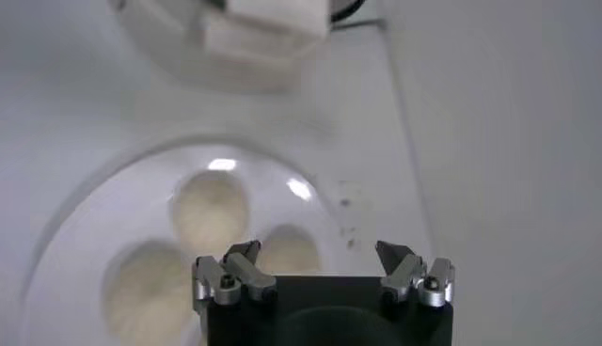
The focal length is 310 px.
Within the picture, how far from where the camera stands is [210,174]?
332mm

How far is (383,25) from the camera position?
0.48m

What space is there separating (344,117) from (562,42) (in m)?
0.26

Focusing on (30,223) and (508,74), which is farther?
(508,74)

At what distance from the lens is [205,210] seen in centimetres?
32.8

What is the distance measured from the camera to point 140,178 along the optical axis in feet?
0.97

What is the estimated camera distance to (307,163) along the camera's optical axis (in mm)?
376

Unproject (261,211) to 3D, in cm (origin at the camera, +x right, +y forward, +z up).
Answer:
(-4.9, 35.2, -4.2)

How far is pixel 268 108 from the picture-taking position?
38.3 cm

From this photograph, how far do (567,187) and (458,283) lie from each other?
0.18 m

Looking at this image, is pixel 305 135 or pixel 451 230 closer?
pixel 305 135

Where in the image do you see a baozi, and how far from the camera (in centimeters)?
(288, 252), 35.5 centimeters

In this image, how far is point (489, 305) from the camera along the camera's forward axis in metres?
0.44

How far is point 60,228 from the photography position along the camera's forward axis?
0.28m

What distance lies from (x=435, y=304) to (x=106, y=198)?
0.930 ft

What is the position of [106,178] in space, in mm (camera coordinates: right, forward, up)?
(-193, 298, -4)

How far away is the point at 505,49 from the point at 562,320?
341mm

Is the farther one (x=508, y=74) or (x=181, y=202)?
(x=508, y=74)
